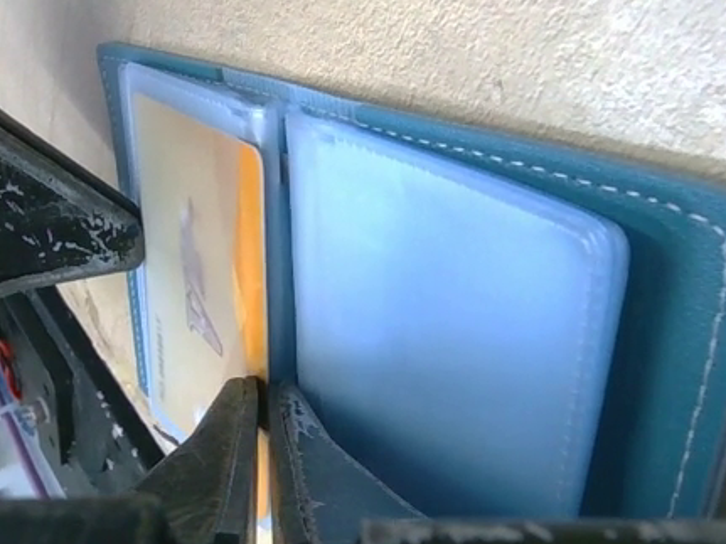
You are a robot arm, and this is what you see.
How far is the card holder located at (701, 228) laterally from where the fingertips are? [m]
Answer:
0.045 metres right, more or less.
